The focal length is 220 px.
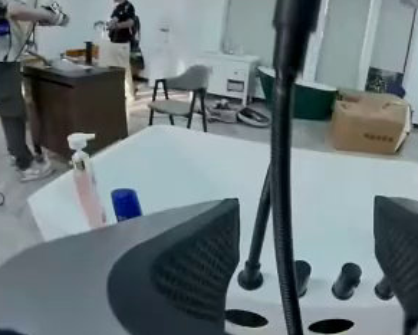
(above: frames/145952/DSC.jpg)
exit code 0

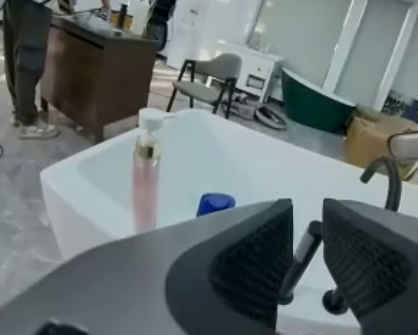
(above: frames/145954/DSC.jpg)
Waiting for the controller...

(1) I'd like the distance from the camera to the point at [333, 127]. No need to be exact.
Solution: 2.9 m
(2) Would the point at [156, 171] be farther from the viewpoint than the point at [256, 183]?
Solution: no
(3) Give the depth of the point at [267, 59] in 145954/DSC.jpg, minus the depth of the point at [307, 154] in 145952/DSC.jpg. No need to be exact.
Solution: 2.0 m
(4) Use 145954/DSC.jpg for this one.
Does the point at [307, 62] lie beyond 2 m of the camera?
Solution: yes
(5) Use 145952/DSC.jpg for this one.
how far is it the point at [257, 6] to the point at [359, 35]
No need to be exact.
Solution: 2.0 m
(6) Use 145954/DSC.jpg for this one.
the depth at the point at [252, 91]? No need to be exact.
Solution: 3.3 m
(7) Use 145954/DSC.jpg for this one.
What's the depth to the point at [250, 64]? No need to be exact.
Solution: 3.1 m
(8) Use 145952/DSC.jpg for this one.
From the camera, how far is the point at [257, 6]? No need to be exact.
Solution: 3.1 m
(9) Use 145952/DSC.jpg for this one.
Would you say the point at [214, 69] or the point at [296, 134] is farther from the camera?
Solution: the point at [214, 69]
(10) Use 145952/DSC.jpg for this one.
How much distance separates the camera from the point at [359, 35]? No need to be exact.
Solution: 2.6 m
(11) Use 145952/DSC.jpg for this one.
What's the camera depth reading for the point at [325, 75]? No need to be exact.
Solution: 3.2 m
